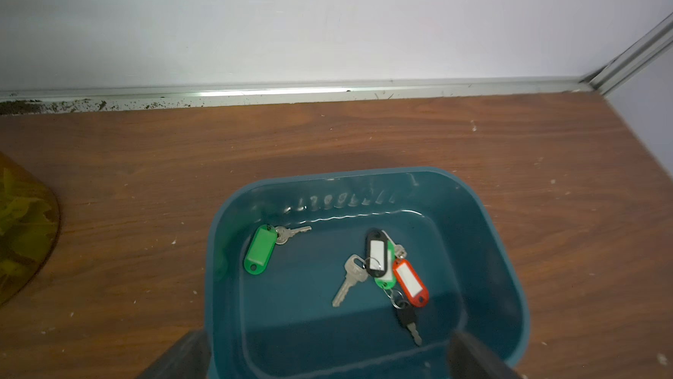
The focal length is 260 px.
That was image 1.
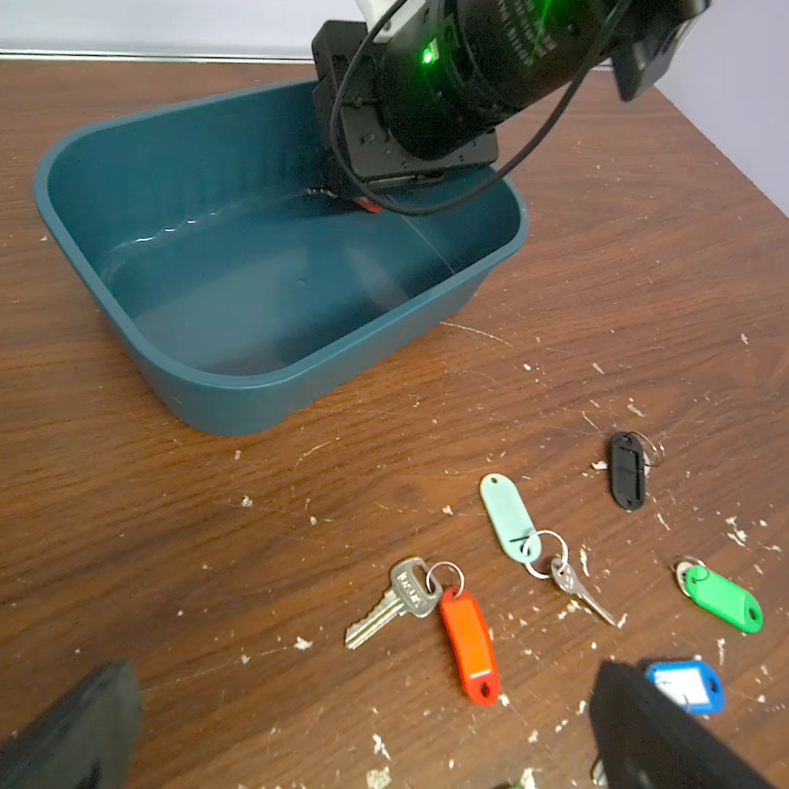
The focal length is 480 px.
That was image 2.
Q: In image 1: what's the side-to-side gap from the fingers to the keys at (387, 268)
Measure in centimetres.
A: Something like 6.6 centimetres right.
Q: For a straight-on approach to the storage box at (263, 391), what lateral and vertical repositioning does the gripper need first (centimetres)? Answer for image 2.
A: You'd go 3.8 centimetres left and 0.2 centimetres up.
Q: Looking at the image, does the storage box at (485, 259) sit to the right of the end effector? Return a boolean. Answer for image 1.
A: true
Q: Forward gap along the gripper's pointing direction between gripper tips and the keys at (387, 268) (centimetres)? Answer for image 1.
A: 13.6 centimetres.
